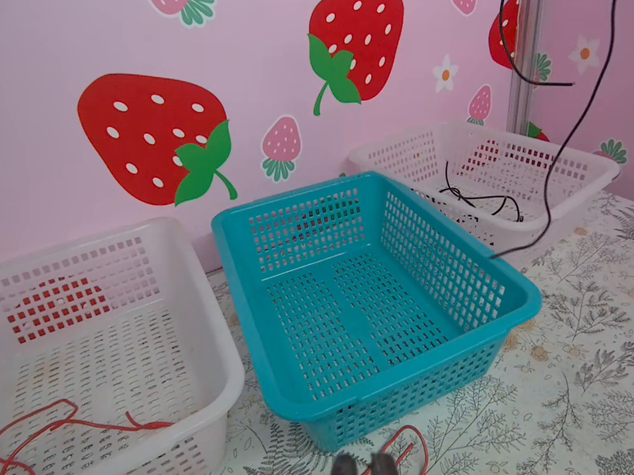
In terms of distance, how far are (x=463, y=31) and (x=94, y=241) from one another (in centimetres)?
68.7

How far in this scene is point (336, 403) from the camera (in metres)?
0.31

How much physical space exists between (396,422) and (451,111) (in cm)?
60.7

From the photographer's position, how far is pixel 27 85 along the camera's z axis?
1.699 feet

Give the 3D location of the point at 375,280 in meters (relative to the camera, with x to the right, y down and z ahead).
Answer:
(0.085, 0.057, 0.586)

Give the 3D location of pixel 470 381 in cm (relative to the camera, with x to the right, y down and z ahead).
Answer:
(16.1, 14.1, 42.3)

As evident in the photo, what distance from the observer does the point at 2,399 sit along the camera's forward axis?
503 mm

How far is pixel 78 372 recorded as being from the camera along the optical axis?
52.3 centimetres

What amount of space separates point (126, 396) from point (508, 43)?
862 millimetres

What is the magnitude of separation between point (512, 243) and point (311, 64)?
0.39 m

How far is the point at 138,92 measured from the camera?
1.866 feet

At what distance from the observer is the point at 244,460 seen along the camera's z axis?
403 millimetres

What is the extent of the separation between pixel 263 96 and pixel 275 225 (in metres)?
0.18

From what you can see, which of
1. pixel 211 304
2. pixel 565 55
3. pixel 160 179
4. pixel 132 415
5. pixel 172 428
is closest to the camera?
pixel 172 428

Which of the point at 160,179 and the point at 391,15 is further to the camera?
the point at 391,15

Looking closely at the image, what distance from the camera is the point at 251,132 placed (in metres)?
0.65

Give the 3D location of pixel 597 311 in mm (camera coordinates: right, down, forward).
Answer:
(346, 86, 479)

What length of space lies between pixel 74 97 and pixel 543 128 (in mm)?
842

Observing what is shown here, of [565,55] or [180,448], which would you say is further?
[565,55]

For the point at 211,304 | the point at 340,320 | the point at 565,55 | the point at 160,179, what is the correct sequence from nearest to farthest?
the point at 211,304 < the point at 340,320 < the point at 160,179 < the point at 565,55

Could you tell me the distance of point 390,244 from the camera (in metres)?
0.62

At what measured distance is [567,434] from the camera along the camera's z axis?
366mm

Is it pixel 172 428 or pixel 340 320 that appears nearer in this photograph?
pixel 172 428
